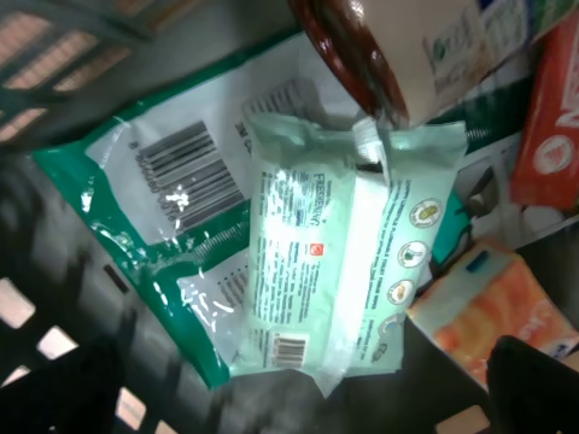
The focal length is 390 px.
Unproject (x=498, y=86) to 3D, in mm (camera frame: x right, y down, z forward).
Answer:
(84, -52, 153)

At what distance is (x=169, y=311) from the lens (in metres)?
0.183

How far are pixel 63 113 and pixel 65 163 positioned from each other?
1.9 cm

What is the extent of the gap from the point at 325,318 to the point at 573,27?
146 mm

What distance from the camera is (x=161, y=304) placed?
7.14 inches

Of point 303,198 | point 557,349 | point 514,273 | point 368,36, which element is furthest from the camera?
point 557,349

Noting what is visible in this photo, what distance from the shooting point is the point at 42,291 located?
0.174 metres

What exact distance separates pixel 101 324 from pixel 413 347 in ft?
0.515

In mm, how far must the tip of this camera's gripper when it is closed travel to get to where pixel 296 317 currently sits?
71

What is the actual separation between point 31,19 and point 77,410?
0.082 meters

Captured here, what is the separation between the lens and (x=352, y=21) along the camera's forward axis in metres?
0.090

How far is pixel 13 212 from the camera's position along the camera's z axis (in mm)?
165

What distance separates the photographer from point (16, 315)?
0.161m

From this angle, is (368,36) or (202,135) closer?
(368,36)

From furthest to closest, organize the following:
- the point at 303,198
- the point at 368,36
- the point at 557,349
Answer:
the point at 557,349
the point at 303,198
the point at 368,36

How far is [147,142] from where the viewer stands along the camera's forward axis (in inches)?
5.99

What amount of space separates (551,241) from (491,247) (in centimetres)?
4.2

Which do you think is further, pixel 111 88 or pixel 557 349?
pixel 557 349

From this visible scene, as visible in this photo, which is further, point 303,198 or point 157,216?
point 157,216

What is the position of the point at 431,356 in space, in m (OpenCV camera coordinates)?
(0.076, 0.075, 0.207)

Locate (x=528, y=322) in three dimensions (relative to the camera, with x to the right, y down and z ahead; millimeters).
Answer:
(106, 47, 168)

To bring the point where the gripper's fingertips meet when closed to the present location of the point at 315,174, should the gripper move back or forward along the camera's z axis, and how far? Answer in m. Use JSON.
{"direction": "forward", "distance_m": 0.043}

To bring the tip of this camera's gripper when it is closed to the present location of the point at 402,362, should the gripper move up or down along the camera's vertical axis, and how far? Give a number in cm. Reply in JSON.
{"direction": "down", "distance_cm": 4.5}

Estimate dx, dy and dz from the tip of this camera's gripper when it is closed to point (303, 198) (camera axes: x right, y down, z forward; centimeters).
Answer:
(0.3, -4.0, 4.6)

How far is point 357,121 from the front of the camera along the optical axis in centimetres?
15.2

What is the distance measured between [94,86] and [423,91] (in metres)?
0.115

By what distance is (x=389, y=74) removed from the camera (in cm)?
9.4
